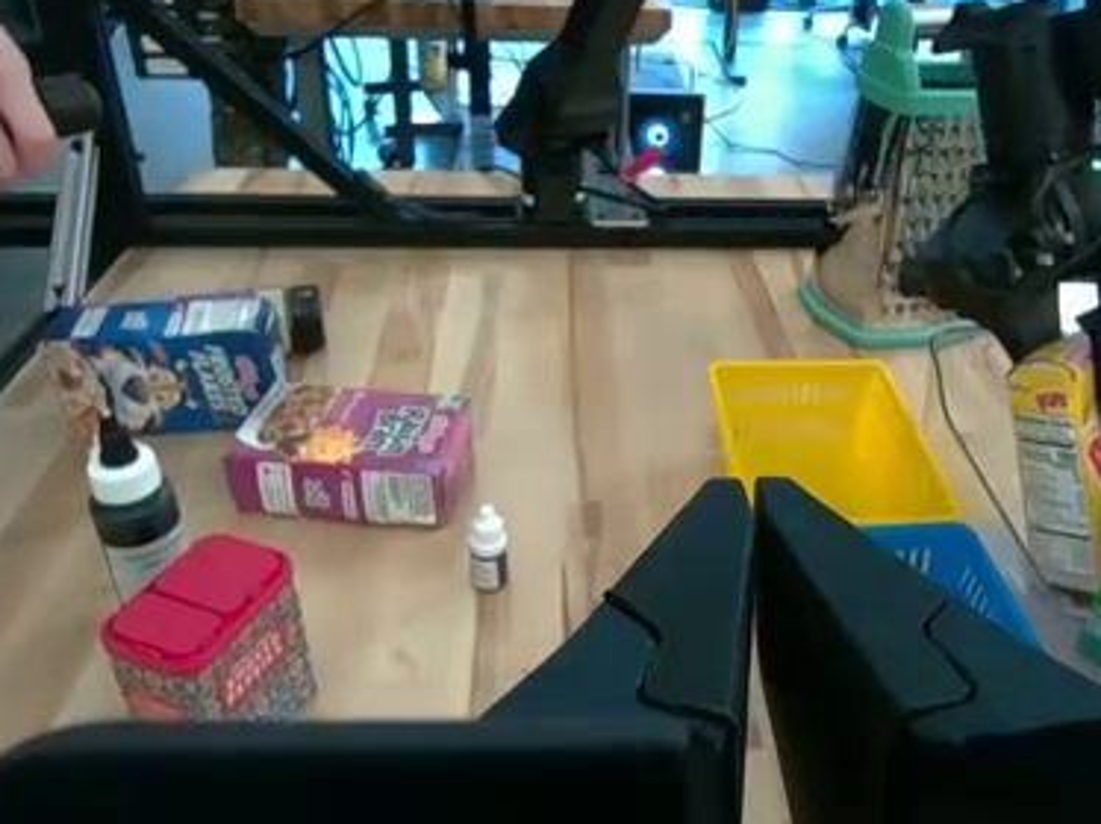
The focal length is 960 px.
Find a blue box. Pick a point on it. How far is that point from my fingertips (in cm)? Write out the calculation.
Where the fingertips would meet: pixel (767, 535), depth ≈ 10.9 cm
Blue box: pixel (175, 357), depth ≈ 55.8 cm
Ahead = object depth - fingertip depth = 55.8 - 10.9 = 44.9 cm
Right of the fingertips ≈ -30.4 cm
Down from the fingertips ≈ -2.8 cm
Total distance = √(ahead² + right² + down²) = √(44.9² + (-30.4)² + (-2.8)²) = 54.3 cm
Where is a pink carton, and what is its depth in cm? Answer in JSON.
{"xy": [351, 454], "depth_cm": 51.6}
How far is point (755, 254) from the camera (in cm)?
85.9
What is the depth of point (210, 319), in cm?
56.4
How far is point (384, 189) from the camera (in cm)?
90.0
